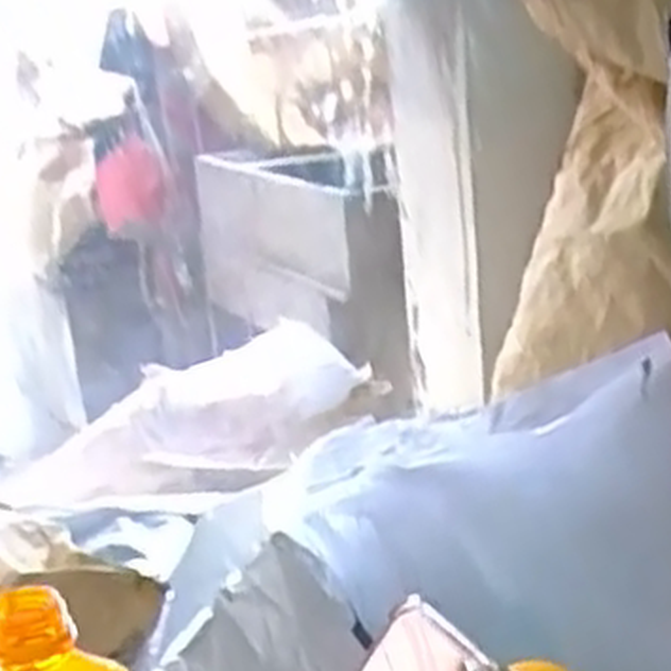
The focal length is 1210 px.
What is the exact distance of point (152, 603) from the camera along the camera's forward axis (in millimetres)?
860

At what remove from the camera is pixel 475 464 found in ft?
3.467

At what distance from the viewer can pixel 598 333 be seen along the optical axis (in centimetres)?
115.4

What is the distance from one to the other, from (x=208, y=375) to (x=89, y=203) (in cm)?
123.9

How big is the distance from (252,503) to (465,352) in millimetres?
795

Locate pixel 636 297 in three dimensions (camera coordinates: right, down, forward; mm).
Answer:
(280, -34, 1138)

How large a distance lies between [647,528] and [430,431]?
214 millimetres

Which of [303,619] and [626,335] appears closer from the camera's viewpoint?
[303,619]

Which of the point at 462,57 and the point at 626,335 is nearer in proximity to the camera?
the point at 626,335

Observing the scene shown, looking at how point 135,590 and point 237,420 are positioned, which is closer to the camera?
point 135,590

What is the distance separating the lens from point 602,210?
119.2cm

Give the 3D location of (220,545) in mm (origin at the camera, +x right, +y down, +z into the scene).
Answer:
(-96, 174, 990)

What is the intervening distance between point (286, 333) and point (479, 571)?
51.8cm

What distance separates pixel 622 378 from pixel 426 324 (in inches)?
28.68

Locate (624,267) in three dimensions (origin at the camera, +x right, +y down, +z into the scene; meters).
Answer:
(0.273, -0.063, 1.157)

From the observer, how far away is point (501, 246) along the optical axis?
1.704 meters

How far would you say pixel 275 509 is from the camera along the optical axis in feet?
3.279

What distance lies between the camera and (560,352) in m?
1.185

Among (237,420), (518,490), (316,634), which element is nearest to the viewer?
(316,634)

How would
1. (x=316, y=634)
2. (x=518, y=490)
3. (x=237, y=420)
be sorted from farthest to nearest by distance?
(x=237, y=420) → (x=518, y=490) → (x=316, y=634)

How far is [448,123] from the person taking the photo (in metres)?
1.625

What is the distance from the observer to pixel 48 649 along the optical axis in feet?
1.366

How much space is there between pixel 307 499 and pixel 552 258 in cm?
40.9
